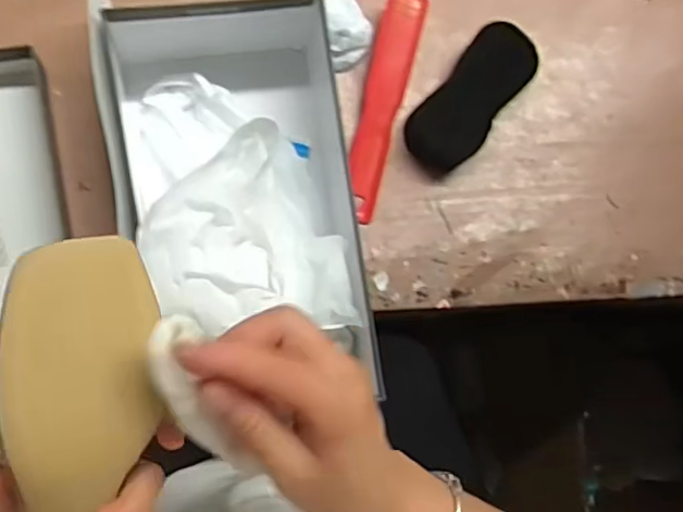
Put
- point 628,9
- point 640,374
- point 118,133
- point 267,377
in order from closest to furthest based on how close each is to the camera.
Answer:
point 267,377
point 118,133
point 628,9
point 640,374

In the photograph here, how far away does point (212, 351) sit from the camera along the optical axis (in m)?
0.27

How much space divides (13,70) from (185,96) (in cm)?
12.7

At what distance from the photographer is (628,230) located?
1.978ft

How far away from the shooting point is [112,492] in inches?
11.60

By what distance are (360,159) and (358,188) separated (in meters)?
0.03

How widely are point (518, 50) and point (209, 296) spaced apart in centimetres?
33.4

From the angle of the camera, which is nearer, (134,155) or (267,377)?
(267,377)

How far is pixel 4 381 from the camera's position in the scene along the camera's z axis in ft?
0.87

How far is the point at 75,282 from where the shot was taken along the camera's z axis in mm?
295

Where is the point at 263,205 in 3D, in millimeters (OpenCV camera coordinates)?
(-58, -35, 472)

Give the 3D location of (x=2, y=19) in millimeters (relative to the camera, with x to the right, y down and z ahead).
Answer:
(-271, -187, 515)

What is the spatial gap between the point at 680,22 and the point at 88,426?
0.61 m

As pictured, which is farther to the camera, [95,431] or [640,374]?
[640,374]

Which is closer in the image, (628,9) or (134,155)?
(134,155)

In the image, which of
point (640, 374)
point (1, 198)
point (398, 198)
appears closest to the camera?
point (1, 198)

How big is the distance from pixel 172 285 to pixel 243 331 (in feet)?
0.50

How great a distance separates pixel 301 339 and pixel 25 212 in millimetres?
328

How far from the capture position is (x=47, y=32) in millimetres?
523

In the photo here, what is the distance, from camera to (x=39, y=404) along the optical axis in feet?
0.89

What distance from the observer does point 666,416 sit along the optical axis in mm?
1202

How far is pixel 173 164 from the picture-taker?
51.8 cm

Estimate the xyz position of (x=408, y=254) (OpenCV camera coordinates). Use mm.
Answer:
(55, 1, 558)
